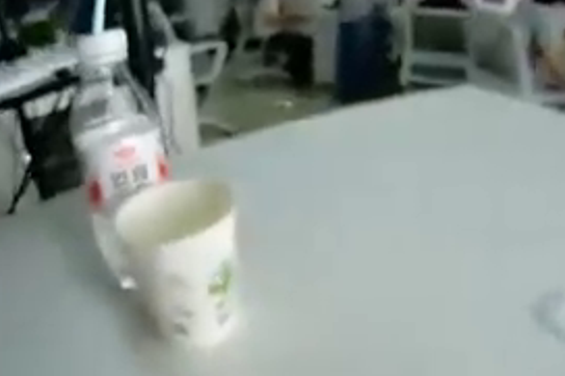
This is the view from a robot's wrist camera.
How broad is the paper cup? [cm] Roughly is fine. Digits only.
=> 6
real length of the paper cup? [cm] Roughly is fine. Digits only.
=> 9
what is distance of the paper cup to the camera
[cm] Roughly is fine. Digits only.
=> 26
